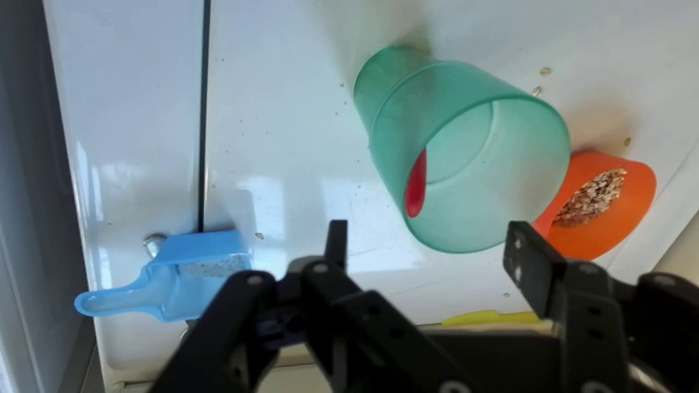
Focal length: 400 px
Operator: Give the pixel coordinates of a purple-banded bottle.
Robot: not visible
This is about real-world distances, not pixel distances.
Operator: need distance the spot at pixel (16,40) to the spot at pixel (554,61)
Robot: roughly 40.7 centimeters
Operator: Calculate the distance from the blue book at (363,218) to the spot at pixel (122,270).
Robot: no blue book in view
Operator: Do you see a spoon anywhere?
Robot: yep
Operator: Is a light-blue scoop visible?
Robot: yep
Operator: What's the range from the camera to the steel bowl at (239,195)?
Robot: can't see any steel bowl
